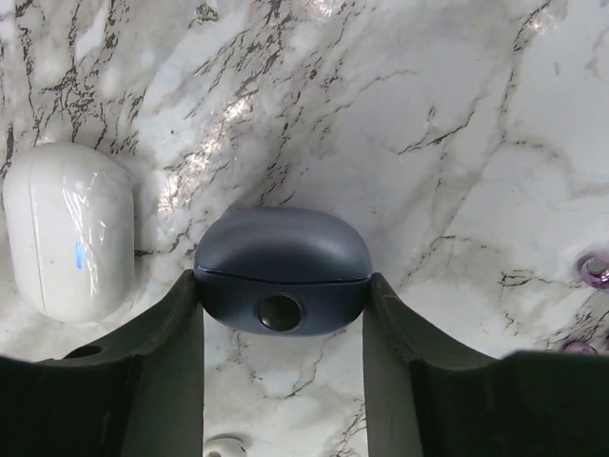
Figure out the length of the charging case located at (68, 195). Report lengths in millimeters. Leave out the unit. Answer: 64
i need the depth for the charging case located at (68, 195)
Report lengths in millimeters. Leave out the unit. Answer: 116
